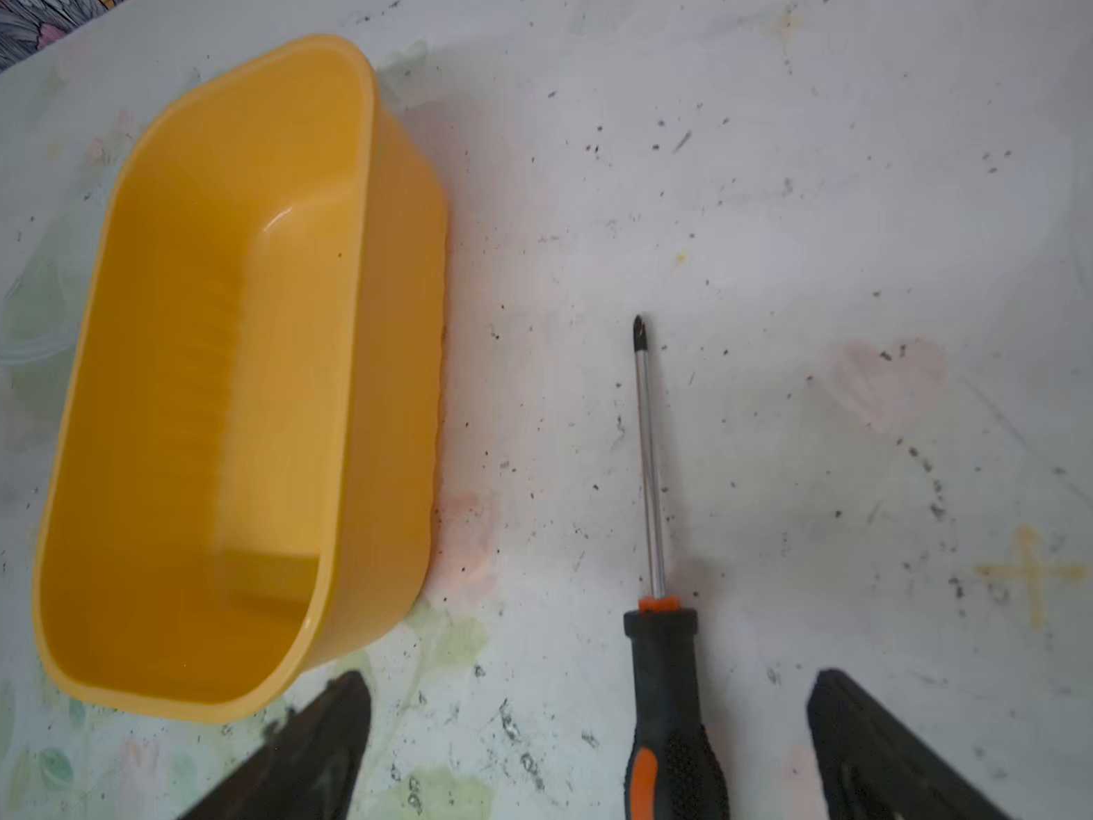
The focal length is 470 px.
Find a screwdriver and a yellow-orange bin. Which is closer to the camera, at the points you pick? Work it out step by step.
Screwdriver: pixel (675, 777), depth ≈ 14.0 cm
Yellow-orange bin: pixel (235, 540), depth ≈ 24.4 cm
Compare the depths: 14.0 < 24.4
Closer to the camera: screwdriver
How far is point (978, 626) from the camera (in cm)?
14.1
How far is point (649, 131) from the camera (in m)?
0.20
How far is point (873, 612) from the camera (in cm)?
15.0
